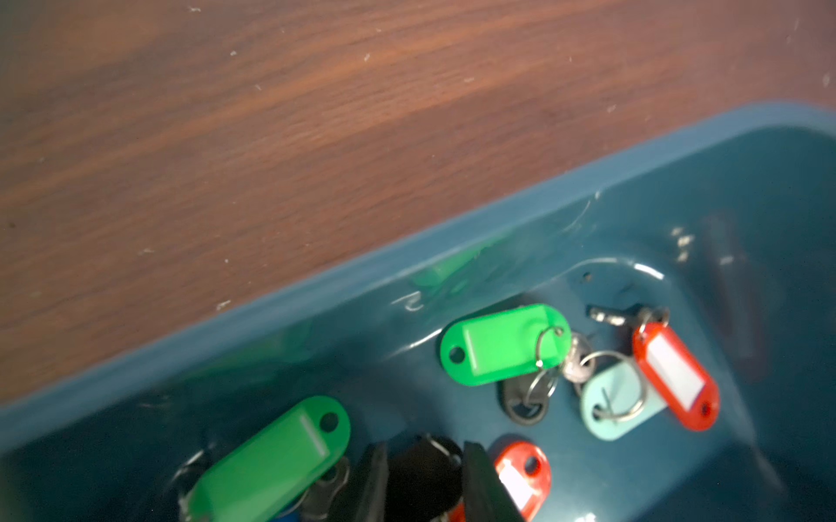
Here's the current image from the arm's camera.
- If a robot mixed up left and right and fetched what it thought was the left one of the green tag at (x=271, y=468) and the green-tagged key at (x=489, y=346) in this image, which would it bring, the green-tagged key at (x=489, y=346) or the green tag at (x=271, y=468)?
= the green-tagged key
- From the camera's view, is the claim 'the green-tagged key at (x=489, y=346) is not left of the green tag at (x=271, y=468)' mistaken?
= no
